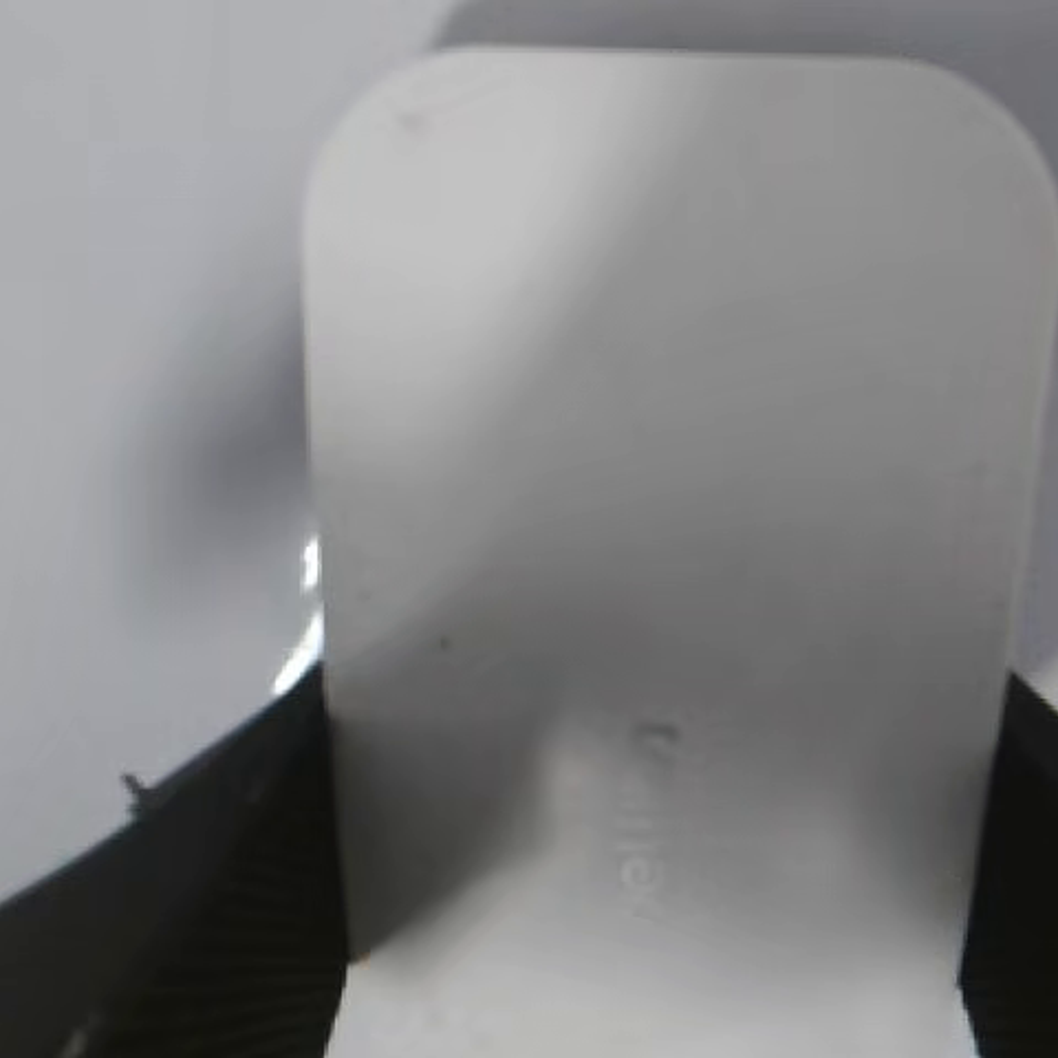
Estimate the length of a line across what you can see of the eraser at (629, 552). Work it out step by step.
Real span ≈ 6.0 cm
Edges: (320, 552), (1026, 552)
Apparent span = 1026 − 320 = 706 px
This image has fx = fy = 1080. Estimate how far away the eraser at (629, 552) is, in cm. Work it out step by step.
Depth = focal length × real span / apparent span = 1080 × 6.0 / 706 = 9.2 cm
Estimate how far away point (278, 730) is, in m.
0.097
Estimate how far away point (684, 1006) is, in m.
0.103
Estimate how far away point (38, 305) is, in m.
0.128
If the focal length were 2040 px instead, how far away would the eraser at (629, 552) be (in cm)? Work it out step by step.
Depth = focal length × real span / apparent span = 2040 × 6.0 / 706 = 17.3 cm
